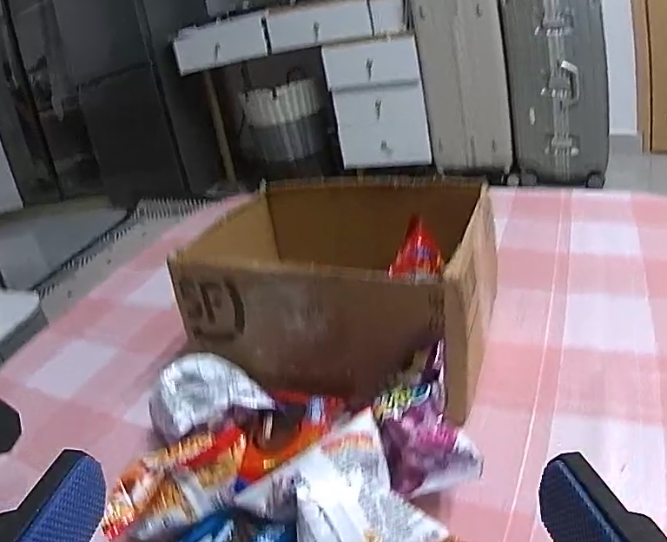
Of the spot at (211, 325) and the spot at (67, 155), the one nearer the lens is the spot at (211, 325).
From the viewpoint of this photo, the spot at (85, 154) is 2.5 metres away.
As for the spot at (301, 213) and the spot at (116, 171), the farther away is the spot at (116, 171).
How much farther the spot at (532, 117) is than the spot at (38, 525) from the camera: 1.6 metres.
